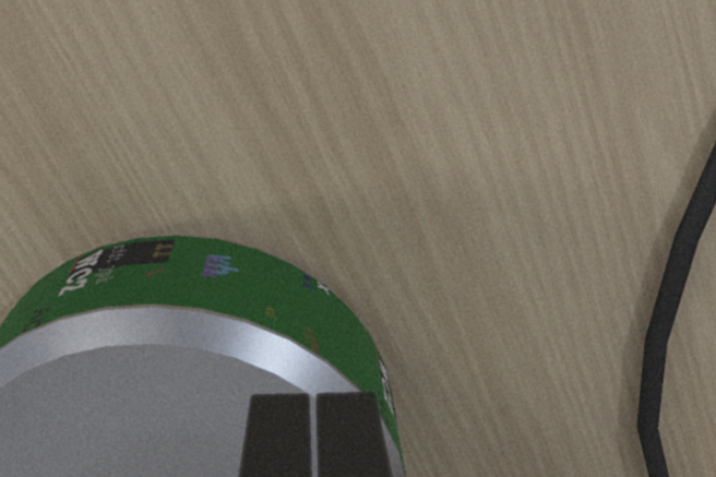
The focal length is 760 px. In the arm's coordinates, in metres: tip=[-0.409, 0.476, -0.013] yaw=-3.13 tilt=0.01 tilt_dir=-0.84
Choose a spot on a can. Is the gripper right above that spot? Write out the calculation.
Can: at (148, 377)
Going straight down, the gripper lands at: (311, 258)
Gap right in the image: about -0.025 m
Gap up in the image: about -0.003 m
Image right, in the arm's axes = (cos(yaw), sin(yaw)) = (cos(-3.13), sin(-3.13)) = (-1.000, -0.012)
Image up, in the arm's axes = (-sin(yaw), cos(yaw)) = (0.012, -1.000)
Move = gap right * image right + gap up * image up = -0.025 * (-1.000, -0.012) + (-0.003) * (0.012, -1.000) = (0.025, 0.003) m
Goal = tip + move = (-0.409, 0.476) + (0.025, 0.003) = (-0.384, 0.479) m
Distance to move = sqrt(0.025^2 + 0.003^2) = 0.025 m
Lined up (within 0.02 m)? 0.025 >= 0.02, so no
